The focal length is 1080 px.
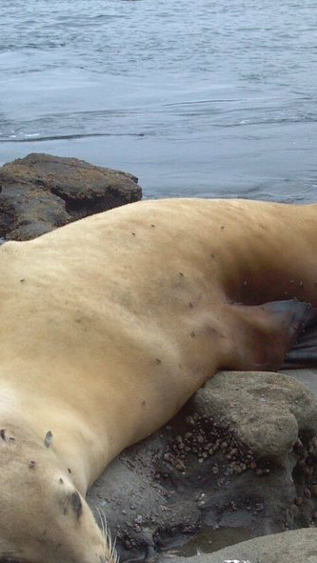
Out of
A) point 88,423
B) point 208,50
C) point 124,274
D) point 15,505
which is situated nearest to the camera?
point 15,505

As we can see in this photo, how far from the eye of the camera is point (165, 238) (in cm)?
479

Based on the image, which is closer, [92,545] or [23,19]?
[92,545]

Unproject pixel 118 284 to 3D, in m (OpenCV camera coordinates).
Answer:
(-0.16, 0.01, 4.43)

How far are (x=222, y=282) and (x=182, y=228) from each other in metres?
0.30

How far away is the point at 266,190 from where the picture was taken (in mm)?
11562

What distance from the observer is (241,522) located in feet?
12.8

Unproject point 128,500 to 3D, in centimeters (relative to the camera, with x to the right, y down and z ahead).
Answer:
(-10, 78, 380)

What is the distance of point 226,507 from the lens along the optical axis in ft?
12.9

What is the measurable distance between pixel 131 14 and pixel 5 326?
26.8 m

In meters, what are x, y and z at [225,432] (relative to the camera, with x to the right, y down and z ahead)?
(0.25, 0.57, 4.07)

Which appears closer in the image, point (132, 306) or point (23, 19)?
point (132, 306)

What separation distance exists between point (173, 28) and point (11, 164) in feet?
56.0

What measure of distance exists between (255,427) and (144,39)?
21.4m

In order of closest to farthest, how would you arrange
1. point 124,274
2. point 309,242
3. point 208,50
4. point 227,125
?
point 124,274 < point 309,242 < point 227,125 < point 208,50

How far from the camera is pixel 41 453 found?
3.28 m

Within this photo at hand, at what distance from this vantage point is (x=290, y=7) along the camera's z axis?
31.2 m

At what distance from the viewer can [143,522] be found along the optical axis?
3.75 meters

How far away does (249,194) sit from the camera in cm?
1126

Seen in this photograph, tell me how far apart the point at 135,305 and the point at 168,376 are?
35 centimetres

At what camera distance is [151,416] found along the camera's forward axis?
13.4ft

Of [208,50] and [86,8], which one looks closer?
[208,50]

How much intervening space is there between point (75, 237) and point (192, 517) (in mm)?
1421
